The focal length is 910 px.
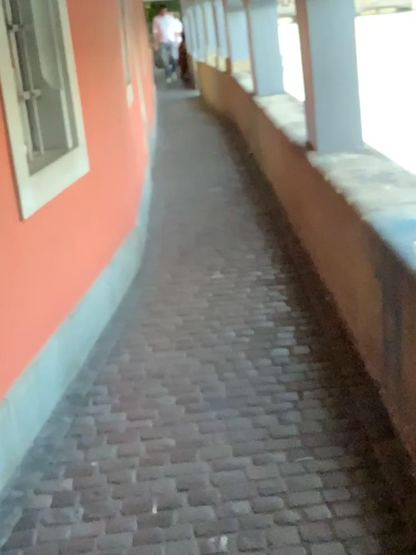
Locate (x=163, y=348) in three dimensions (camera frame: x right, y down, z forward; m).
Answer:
(-0.20, 0.31, 4.02)

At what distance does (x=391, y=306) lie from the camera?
114 inches

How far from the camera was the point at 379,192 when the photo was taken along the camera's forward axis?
374cm

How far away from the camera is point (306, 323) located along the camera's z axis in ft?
13.6

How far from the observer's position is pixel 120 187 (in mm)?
4979

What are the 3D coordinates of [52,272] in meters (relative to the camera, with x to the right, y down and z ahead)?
(-0.62, -0.02, 3.70)

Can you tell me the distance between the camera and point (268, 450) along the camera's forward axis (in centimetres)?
301

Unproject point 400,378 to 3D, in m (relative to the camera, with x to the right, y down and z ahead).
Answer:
(0.61, 0.32, 2.87)

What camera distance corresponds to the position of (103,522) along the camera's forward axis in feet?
8.82

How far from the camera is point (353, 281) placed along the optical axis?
12.7ft

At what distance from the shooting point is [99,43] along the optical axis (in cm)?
456

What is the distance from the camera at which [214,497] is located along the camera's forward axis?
276cm
